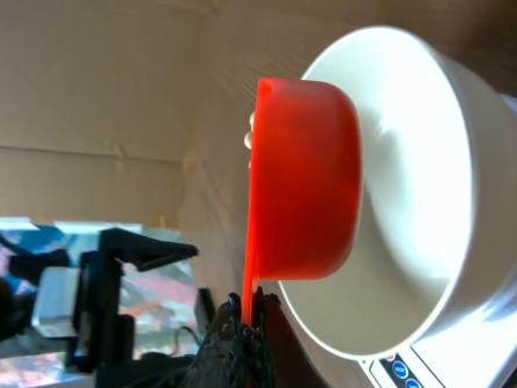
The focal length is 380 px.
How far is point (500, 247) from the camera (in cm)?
14.4
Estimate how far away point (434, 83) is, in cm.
14.8
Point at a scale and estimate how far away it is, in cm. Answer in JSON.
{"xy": [456, 366], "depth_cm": 21.5}
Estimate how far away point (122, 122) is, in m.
0.928
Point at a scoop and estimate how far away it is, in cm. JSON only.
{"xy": [307, 154], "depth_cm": 9.3}
